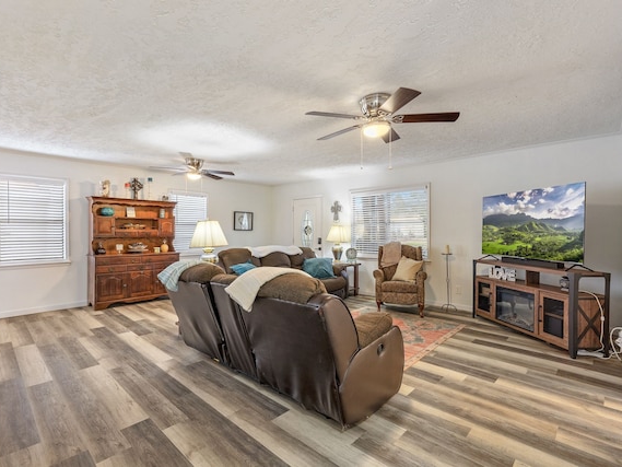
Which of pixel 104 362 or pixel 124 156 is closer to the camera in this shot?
pixel 104 362

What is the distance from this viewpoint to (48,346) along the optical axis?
341 centimetres

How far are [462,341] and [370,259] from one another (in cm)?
276

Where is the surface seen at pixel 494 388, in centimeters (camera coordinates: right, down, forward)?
(148, 126, 263)

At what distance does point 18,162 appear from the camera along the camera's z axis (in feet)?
15.0

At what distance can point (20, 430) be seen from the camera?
1979 mm

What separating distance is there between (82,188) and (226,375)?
4395 millimetres

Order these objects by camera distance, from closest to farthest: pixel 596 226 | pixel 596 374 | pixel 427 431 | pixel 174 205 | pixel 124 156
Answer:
pixel 427 431 < pixel 596 374 < pixel 596 226 < pixel 124 156 < pixel 174 205

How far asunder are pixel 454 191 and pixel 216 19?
4.49 metres

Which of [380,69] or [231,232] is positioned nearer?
[380,69]

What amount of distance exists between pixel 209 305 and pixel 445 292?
13.3ft

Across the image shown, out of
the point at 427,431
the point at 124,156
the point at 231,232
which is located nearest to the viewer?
the point at 427,431

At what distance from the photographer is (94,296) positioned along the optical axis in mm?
4918

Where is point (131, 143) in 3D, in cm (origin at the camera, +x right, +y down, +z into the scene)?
(-240, -120, 413)

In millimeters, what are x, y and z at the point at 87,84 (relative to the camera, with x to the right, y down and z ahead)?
(-1812, -1207, 2498)

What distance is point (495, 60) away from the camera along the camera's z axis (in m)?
2.25

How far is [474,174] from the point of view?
4.99 metres

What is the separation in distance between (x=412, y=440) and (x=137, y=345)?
299 cm

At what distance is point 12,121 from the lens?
3250 mm

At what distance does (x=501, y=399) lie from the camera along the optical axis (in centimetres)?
246

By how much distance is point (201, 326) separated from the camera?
297cm

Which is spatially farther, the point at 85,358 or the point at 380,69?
the point at 85,358

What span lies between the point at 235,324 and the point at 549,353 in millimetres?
3227
